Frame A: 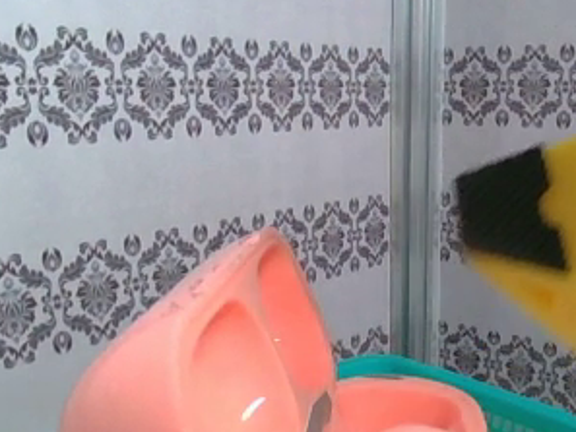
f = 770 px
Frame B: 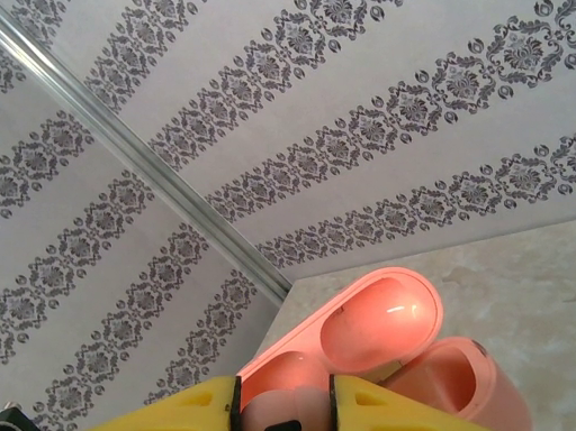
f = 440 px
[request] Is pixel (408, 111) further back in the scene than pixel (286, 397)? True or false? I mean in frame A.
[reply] true
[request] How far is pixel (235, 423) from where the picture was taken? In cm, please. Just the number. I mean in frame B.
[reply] 7.6
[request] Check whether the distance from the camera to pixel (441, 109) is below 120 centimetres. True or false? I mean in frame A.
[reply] true
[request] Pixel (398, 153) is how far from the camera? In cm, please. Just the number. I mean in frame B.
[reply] 54.5
